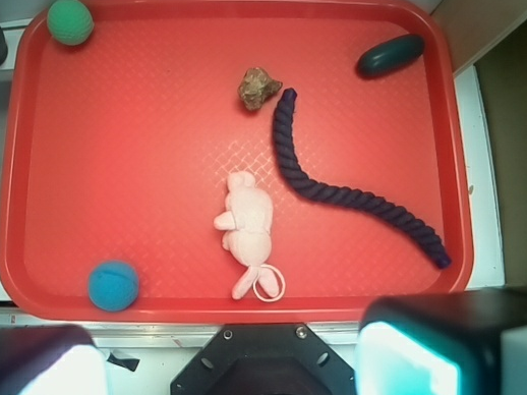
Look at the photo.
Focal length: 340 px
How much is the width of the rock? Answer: 0.03m
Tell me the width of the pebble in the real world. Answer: 0.03m
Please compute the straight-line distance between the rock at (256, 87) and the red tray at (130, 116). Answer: 0.12m
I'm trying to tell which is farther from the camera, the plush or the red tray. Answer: the red tray
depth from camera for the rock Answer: 0.28m
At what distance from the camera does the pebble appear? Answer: 0.29m
